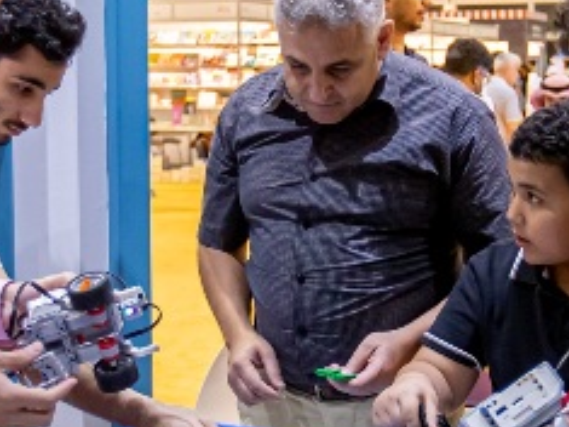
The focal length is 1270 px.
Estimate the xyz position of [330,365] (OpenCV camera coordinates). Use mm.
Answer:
(93, 304, 2537)

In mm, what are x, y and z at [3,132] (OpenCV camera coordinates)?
(-528, -152, 2401)

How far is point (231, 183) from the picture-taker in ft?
9.06

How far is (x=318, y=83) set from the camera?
243cm

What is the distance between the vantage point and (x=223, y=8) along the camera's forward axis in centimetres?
1902

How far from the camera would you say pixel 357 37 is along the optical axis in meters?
2.39

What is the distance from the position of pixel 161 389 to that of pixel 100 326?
536 cm

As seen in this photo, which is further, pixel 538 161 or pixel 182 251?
pixel 182 251

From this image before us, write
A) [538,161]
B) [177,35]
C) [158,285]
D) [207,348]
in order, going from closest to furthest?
[538,161] < [207,348] < [158,285] < [177,35]

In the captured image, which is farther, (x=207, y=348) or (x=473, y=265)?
(x=207, y=348)

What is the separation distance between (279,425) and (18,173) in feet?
2.49

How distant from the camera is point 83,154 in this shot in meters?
2.70

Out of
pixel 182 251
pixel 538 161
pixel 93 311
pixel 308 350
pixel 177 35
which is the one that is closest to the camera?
pixel 93 311

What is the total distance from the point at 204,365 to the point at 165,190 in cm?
1180

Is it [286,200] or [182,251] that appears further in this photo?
[182,251]

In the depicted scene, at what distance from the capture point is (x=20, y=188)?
2649mm

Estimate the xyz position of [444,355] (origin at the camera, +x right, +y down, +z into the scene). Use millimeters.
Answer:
(273, 242, 2153)

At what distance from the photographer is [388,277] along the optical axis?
2506 mm

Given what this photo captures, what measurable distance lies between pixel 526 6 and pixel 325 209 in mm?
19465

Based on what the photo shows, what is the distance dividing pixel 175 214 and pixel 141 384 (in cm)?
1319

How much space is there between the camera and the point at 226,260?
279 cm

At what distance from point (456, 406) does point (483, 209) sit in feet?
1.53

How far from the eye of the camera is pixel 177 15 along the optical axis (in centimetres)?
1933
